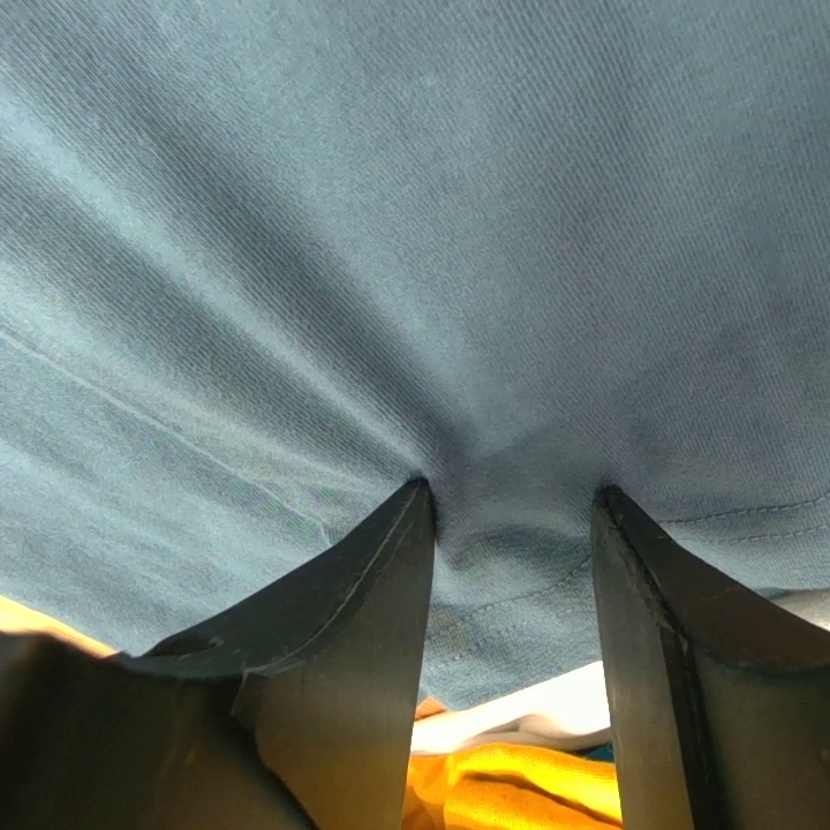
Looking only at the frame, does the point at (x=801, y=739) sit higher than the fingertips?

no

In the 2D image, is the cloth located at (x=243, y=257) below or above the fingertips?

above

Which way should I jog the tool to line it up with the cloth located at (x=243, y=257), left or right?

left

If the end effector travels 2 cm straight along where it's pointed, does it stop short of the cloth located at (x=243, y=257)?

no

